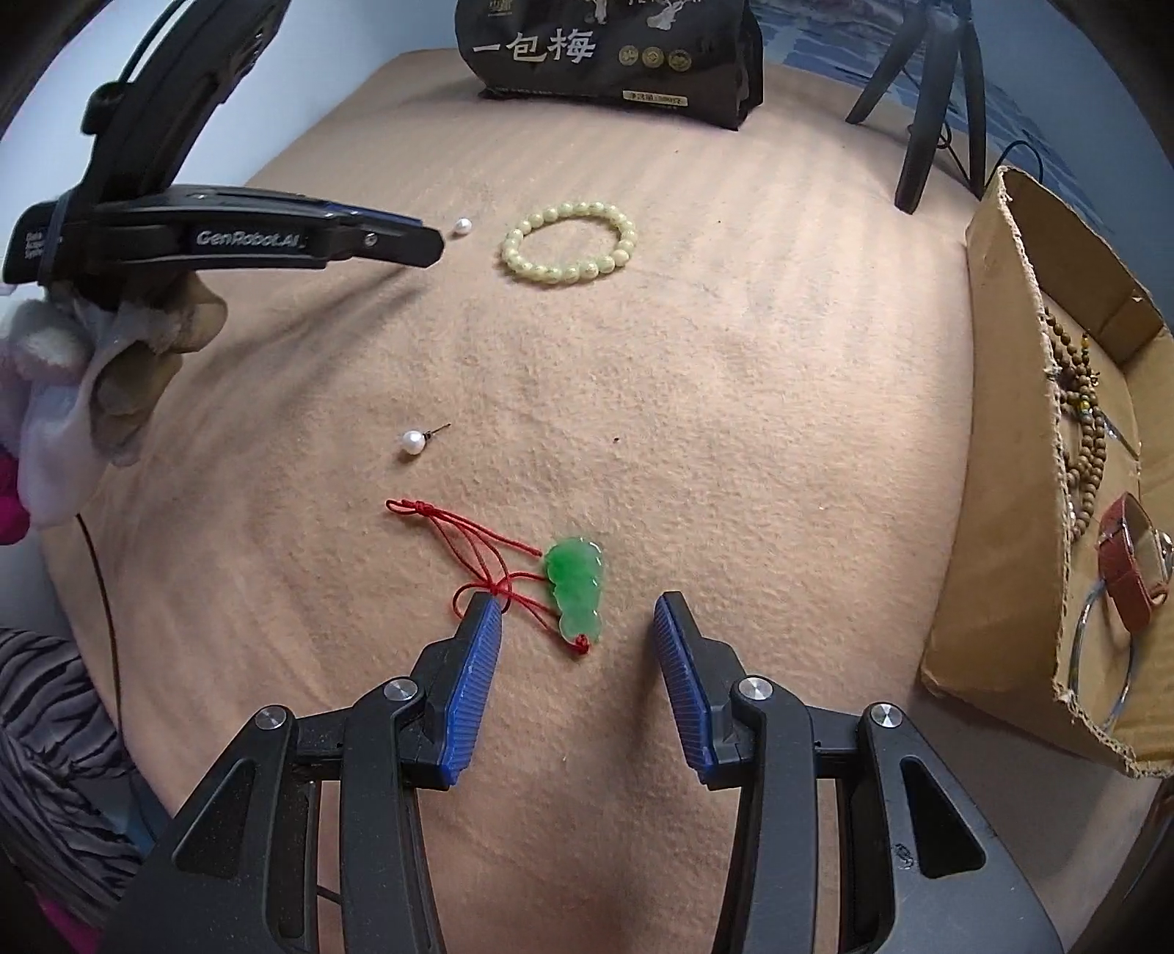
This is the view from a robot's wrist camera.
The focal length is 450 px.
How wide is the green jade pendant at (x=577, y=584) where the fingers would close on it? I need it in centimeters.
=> 1.6
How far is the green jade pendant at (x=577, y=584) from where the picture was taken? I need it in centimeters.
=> 13.2
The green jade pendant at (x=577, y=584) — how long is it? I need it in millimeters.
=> 32
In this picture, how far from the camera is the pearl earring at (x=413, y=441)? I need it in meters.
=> 0.152
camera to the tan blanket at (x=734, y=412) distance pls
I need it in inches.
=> 5.7
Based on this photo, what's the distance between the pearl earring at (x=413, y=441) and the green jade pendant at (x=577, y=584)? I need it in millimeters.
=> 76
